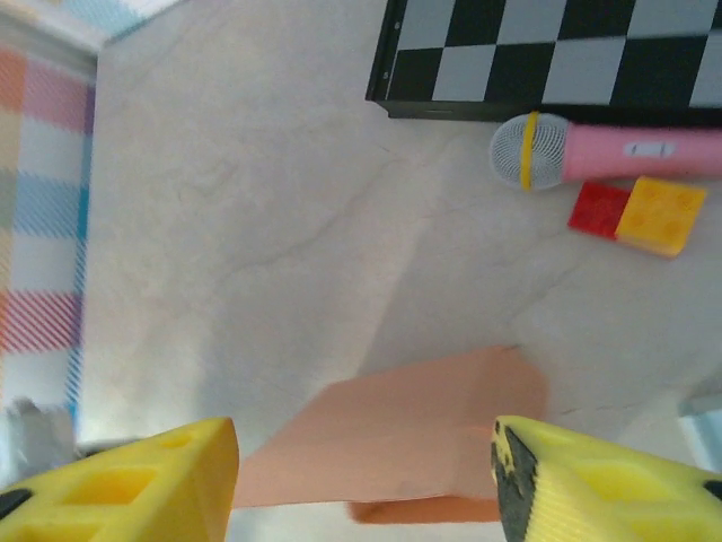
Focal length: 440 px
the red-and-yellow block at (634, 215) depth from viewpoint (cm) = 24
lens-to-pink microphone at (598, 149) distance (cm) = 27
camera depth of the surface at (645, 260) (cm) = 28
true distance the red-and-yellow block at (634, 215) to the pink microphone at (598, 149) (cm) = 5
